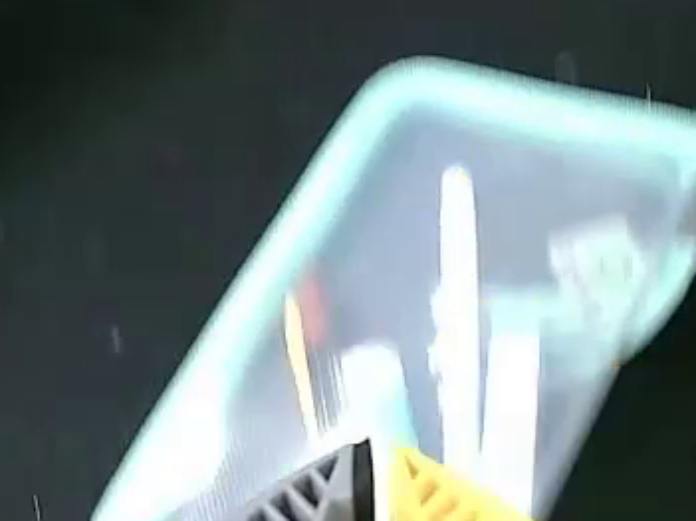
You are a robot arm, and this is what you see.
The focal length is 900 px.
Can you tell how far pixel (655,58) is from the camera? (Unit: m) 0.333
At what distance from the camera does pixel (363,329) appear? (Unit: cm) 30.3
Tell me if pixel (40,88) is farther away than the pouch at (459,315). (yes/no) Yes.
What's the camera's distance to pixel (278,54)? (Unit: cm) 36.2
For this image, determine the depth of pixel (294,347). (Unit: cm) 30.5
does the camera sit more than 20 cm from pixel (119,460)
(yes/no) Yes.
